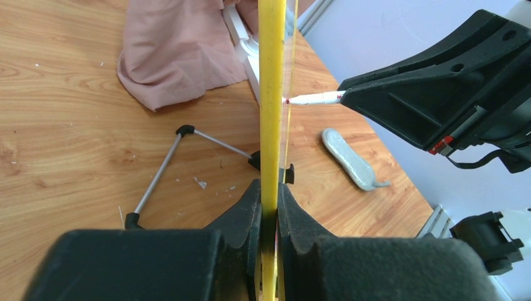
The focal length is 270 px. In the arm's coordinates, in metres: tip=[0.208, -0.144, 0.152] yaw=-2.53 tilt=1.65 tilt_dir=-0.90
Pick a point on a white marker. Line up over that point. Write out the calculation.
White marker: pixel (329, 97)
Spot straight below the gripper: (172, 274)
Error right in the picture: about 0.040 m
Error up in the picture: about 0.095 m
Picture right, in the arm's axes = (cos(yaw), sin(yaw)) = (cos(-2.53), sin(-2.53)) = (-0.819, -0.574)
Picture up, in the arm's axes = (-sin(yaw), cos(yaw)) = (0.574, -0.819)
Move = error right * picture right + error up * picture up = 0.040 * (-0.819, -0.574) + 0.095 * (0.574, -0.819) = (0.022, -0.101) m
New position = tip + move = (0.208, -0.144) + (0.022, -0.101) = (0.230, -0.245) m
Distance to move = sqrt(0.022^2 + (-0.101)^2) = 0.103 m
Lined up before the move (within 0.02 m)? 0.103 >= 0.02, so no
